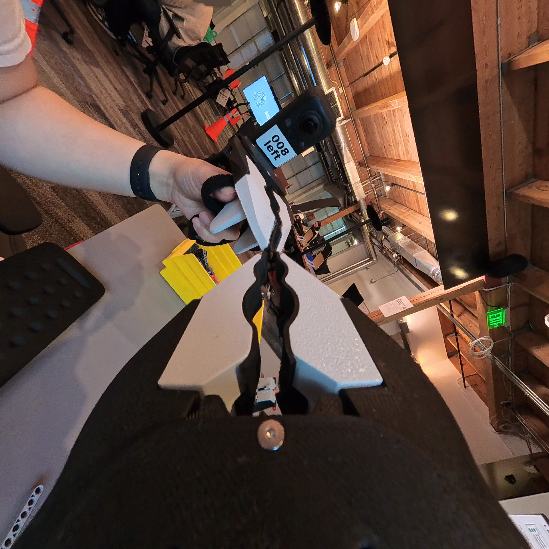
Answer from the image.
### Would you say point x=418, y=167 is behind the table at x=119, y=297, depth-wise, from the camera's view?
Yep

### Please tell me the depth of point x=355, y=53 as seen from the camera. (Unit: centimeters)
Depth: 487 cm.

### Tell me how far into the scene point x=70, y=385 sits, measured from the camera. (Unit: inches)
The depth is 11 in.

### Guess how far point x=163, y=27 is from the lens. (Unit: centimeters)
Its depth is about 229 cm.

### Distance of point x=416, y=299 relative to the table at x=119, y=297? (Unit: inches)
About 156 in, straight-line.

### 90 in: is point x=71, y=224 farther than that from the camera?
Nope

